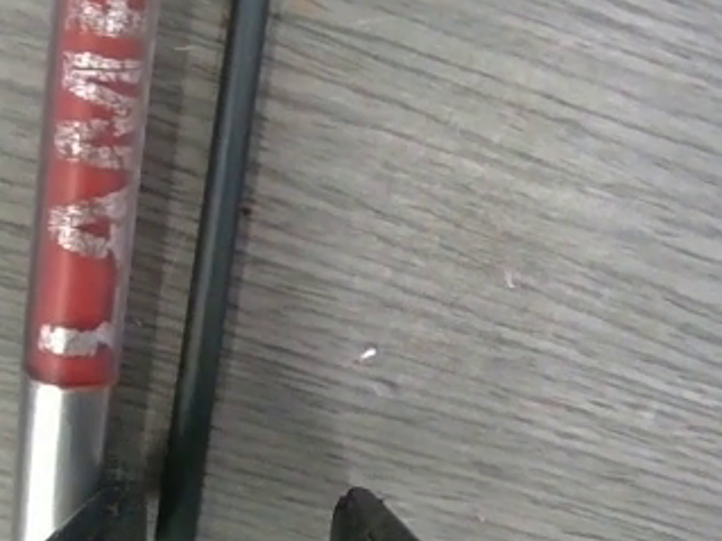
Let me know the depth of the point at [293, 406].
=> 6 inches
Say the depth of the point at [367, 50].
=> 5 inches
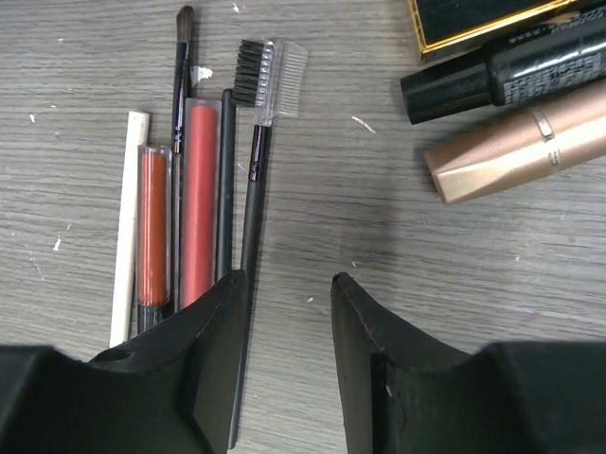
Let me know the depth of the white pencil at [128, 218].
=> 7 inches
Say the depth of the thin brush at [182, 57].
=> 6 inches
